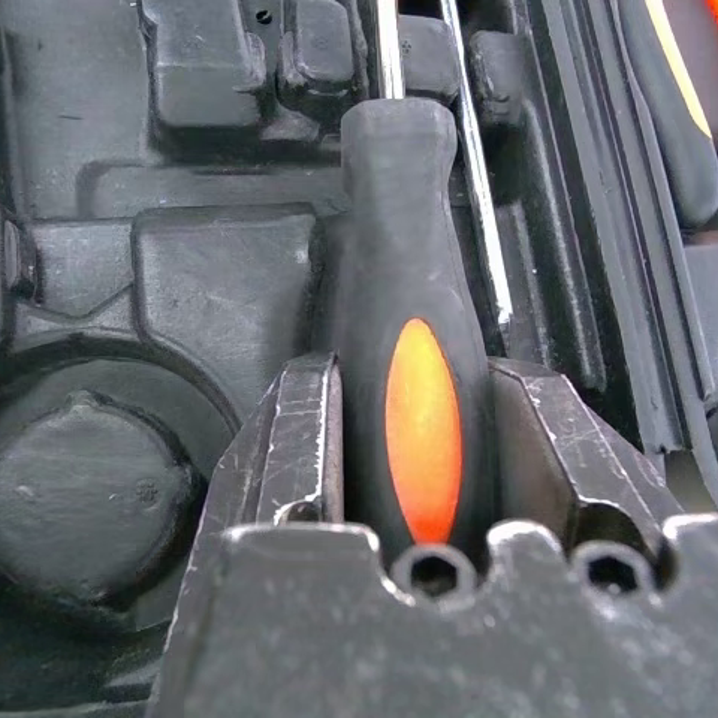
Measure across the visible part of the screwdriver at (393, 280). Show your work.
Real span ≈ 2.0 cm
Edge pixels: (338, 285), (465, 274)
Span in the image = √((465 − 338)² + (285 − 274)²) = 127 px
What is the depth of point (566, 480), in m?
0.062
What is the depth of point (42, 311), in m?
0.105
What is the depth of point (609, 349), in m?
0.121
